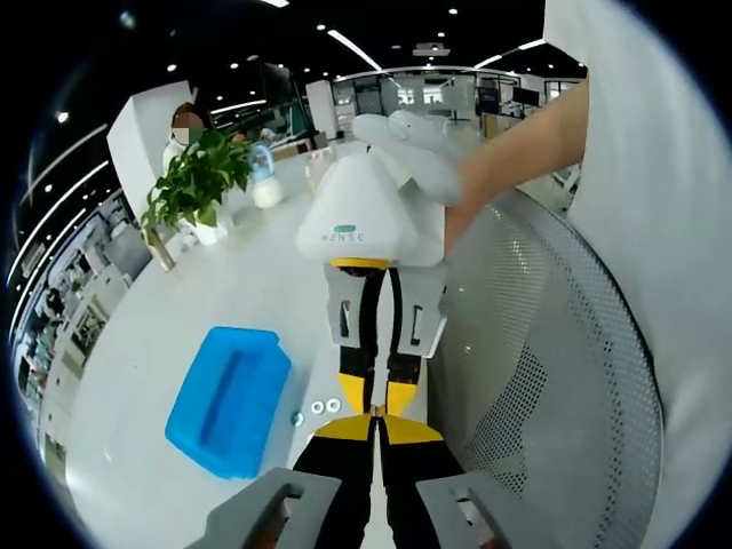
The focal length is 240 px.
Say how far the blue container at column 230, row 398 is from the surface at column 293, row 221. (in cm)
45.7 cm
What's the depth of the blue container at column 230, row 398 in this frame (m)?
0.247 m
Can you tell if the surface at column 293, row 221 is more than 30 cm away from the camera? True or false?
true
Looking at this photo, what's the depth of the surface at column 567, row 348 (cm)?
14.6 cm
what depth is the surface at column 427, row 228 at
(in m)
0.115 m
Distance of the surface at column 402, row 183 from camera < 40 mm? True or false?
false
